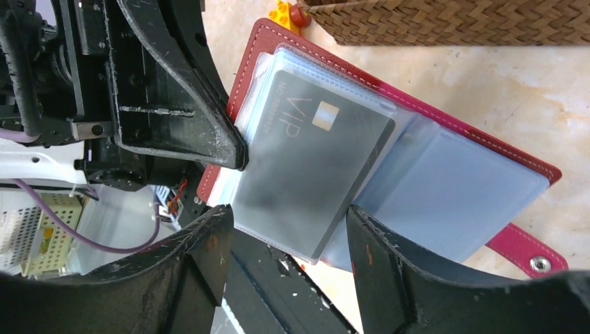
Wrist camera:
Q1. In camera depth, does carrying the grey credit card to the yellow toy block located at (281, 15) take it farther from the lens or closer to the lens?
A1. Farther

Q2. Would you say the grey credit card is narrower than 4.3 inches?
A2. Yes

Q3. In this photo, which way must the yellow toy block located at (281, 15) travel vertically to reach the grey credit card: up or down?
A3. Down

